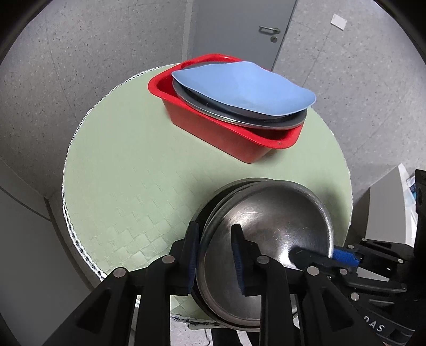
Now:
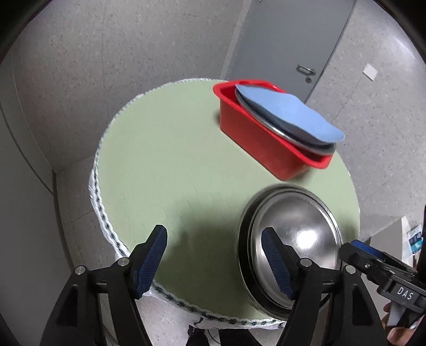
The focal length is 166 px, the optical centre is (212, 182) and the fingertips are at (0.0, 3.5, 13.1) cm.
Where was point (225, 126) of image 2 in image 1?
[175, 120]
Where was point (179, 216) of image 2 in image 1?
[142, 233]
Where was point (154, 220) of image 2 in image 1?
[121, 240]
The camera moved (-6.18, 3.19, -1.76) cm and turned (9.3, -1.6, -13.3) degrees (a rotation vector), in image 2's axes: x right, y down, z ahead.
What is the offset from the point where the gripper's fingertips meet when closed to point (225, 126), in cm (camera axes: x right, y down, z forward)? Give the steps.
Match in image 1: (175, 120)
Lens distortion: too large to triangulate
Depth ≈ 29.0 cm
Right of the camera ≈ 2.3 cm
Down from the camera ≈ -10.1 cm
From the fingertips = (right, down, depth) - fingertips = (2.3, -10.1, 29.0) - (0.0, 3.5, 13.1) = (2.3, -13.6, 15.9) cm
Would the fingertips close on that exact spot? no
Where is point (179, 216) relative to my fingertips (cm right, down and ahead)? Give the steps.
Match in image 1: (142, 233)
Lens distortion: too large to triangulate
Depth ≈ 19.8 cm
Right of the camera ≈ -4.1 cm
Down from the camera ≈ 4.2 cm
From the fingertips = (right, down, depth) - fingertips = (-4.1, 4.2, 19.8) - (0.0, 3.5, 13.1) = (-4.1, 0.7, 6.7) cm
Would the fingertips close on that exact spot? no
